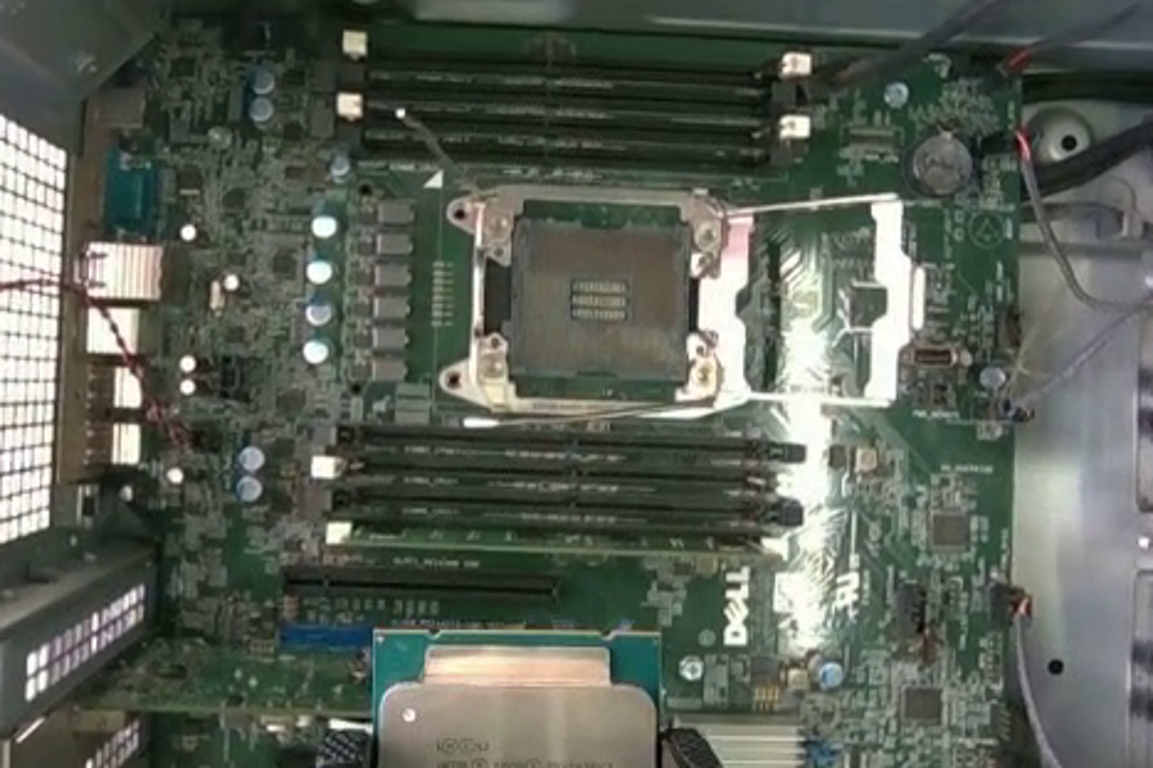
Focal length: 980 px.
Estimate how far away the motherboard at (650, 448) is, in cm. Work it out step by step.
True size ≈ 29.9 cm
Edges: (107, 447), (1010, 450)
Size in the image = √((1010 - 107)² + (450 - 447)²) = 903 px
Depth = focal length × true size / size in the image = 980 × 29.9 / 903 = 32.4 cm
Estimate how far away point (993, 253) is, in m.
0.330
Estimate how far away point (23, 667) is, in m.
0.226
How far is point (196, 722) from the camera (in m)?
0.322
